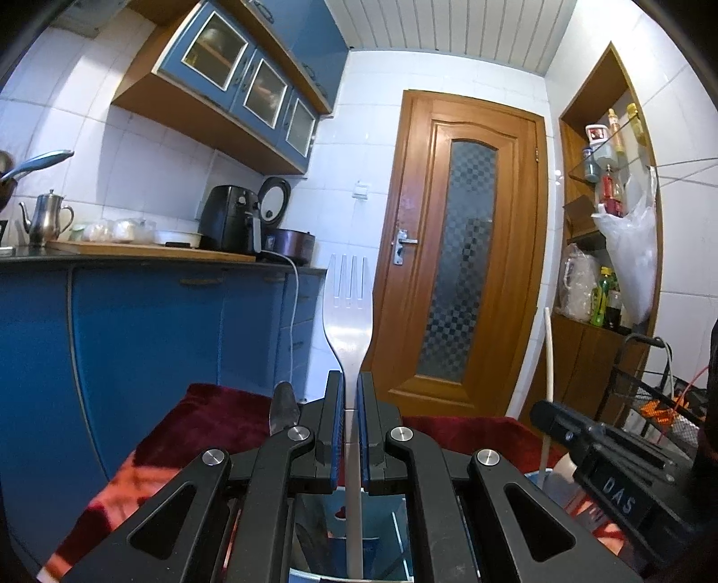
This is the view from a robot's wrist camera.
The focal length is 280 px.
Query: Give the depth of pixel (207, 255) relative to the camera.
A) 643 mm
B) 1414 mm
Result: A
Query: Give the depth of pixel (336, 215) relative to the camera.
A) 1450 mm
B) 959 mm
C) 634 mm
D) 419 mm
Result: A
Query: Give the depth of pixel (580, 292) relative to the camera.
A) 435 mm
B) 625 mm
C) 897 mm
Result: C
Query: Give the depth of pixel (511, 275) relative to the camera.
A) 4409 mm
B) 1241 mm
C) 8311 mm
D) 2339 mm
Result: B
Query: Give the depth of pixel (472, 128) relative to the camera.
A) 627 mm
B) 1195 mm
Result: B
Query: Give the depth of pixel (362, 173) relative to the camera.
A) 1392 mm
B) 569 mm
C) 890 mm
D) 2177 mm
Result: A
